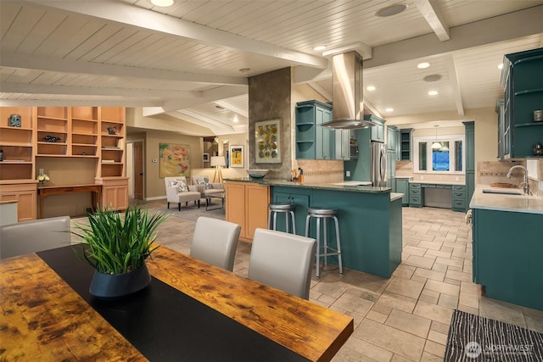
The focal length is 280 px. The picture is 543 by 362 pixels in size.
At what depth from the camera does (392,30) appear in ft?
11.0

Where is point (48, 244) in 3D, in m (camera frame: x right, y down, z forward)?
(-1.67, 0.48, 2.11)

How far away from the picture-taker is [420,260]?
366 centimetres

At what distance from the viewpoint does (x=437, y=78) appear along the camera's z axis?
479 centimetres

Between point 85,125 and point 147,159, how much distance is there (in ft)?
9.97

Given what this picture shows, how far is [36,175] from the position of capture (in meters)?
6.14

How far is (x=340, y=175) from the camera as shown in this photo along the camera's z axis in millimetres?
6500

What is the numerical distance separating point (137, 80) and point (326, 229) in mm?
3790

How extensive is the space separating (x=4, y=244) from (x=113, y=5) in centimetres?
202

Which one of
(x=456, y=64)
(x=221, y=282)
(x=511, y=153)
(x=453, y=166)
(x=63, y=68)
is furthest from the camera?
(x=453, y=166)

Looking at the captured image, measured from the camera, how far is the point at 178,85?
522cm

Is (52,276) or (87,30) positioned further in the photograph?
(87,30)

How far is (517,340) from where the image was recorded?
6.57 feet

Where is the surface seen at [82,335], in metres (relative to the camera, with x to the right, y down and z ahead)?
(-0.62, 0.50, 0.92)

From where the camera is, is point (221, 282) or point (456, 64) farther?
point (456, 64)

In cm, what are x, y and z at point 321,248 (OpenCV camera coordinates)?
(66, 89, 369)

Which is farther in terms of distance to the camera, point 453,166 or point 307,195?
point 453,166

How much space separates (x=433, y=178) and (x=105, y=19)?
8486mm

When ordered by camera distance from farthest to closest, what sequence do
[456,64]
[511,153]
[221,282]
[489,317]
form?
1. [456,64]
2. [511,153]
3. [489,317]
4. [221,282]

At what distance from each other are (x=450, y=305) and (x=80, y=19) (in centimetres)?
431

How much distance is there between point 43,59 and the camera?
3.37 meters

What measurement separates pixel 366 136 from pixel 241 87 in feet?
10.3

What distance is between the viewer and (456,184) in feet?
23.7
